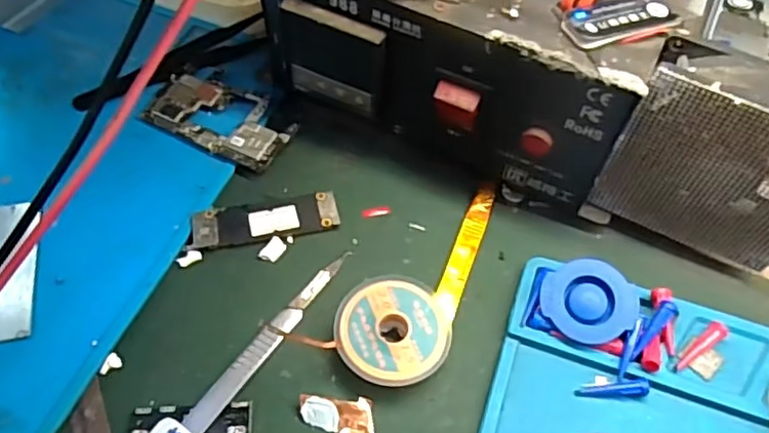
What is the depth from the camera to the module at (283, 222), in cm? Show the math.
Opposite edges: (191, 233), (338, 209)
True size parallel to the image plane ≈ 6.8 cm
Apparent size = √((338 − 191)² + (233 − 209)²) = 149 px
Focal length ≈ 630 px
Depth = focal length × true size ÷ apparent size = 630 × 6.8 ÷ 149 = 28.8 cm
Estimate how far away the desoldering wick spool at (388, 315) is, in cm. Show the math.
Opposite edges: (332, 331), (452, 331)
True size parallel to the image plane ≈ 4.8 cm
Apparent size = 452 − 332 = 120 px
Depth = focal length × true size ÷ apparent size = 630 × 4.8 ÷ 120 = 25.2 cm
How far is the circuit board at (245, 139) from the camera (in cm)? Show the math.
Opposite edges: (163, 90), (282, 148)
True size parallel to the image plane ≈ 6.6 cm
Apparent size = √((282 − 163)² + (148 − 90)²) = 132 px
Depth = focal length × true size ÷ apparent size = 630 × 6.6 ÷ 132 = 31.5 cm
